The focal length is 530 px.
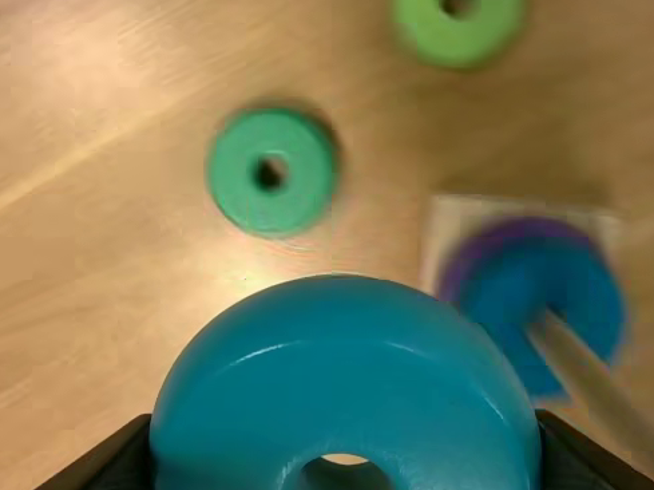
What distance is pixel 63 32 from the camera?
240mm

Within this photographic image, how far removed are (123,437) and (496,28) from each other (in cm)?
20.5

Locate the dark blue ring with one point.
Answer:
(586, 292)

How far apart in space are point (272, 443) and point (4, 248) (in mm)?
252

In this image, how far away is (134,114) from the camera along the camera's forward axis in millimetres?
247

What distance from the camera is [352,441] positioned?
0.07 m

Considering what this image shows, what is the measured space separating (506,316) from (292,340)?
0.497ft

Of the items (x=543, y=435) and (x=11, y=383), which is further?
(x=11, y=383)

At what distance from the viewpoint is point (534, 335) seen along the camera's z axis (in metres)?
0.19

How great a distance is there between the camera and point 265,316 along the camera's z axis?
70mm

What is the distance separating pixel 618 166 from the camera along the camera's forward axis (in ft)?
0.79

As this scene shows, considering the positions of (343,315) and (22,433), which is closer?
(343,315)

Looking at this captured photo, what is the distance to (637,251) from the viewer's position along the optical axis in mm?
249

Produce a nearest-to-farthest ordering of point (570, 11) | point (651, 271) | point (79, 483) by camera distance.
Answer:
point (79, 483)
point (570, 11)
point (651, 271)

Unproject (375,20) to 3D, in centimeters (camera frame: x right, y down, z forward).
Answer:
(2.1, -9.9, 23.3)

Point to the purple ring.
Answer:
(479,253)

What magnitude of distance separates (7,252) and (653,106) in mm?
319

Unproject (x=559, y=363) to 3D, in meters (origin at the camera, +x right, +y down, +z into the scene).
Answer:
(0.078, 0.040, 0.173)

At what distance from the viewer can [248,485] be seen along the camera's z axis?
72 millimetres
